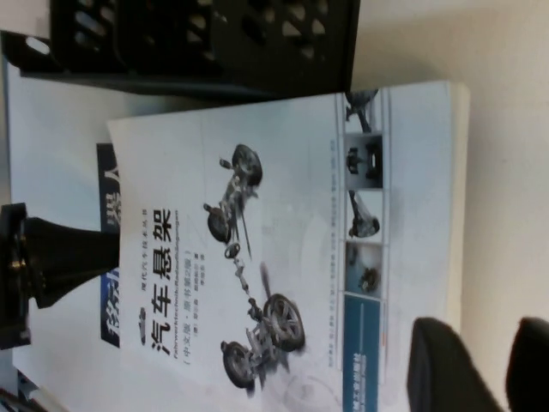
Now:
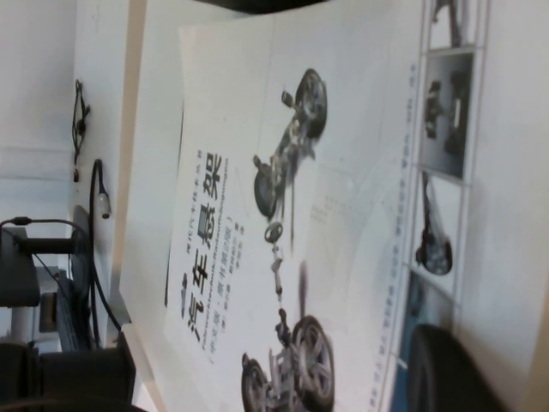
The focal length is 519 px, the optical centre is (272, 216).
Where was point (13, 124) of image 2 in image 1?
out of view
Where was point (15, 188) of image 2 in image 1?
out of view
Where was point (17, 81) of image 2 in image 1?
out of view
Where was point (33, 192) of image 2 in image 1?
out of view
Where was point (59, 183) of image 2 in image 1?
out of view
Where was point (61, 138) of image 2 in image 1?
out of view
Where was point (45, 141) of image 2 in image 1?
out of view
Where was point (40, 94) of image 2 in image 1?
out of view
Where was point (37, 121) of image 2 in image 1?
out of view
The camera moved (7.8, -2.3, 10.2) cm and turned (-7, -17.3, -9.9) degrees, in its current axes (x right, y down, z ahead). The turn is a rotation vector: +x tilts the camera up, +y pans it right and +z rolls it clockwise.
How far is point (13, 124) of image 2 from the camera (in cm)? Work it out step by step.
In image 1: out of view, so can't triangulate
Depth by eye ~ 113.1 cm
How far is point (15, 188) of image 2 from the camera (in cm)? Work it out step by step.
In image 1: out of view, so can't triangulate
Depth by eye ~ 114.2 cm
